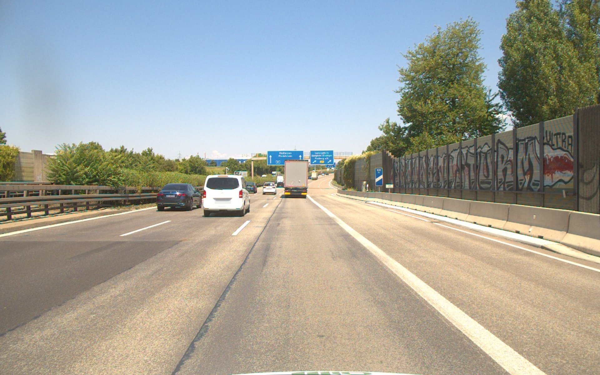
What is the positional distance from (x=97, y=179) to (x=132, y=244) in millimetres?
15045

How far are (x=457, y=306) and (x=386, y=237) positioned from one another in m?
8.15

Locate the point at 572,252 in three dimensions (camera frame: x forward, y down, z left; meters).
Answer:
(11.62, 1.49, -6.17)

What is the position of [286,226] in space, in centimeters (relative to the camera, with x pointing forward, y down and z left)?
(1821, 144, 66)

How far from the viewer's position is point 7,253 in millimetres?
11389

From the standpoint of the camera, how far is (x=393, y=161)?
40504 mm

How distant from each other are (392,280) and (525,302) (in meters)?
2.15

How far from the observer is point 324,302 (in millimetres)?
6669

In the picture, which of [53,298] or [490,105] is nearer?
[53,298]

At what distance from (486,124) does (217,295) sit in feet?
126

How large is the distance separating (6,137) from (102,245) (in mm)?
60098

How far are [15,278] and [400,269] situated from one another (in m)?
6.57

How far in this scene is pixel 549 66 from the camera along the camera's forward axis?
35.7m

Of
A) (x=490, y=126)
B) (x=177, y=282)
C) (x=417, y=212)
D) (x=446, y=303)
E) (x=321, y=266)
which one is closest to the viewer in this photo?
(x=446, y=303)

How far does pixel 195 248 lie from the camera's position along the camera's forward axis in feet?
39.4

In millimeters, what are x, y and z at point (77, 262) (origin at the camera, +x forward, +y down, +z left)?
(10159, 1485, 4576)

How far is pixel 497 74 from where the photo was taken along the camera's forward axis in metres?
41.2

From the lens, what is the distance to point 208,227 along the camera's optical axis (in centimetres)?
1795

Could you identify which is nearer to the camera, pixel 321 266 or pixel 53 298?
pixel 53 298

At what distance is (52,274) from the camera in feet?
28.9

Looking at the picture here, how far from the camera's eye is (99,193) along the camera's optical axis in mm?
25583

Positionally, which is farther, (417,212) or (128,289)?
(417,212)

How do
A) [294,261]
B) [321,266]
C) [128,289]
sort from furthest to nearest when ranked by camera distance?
[294,261] > [321,266] > [128,289]
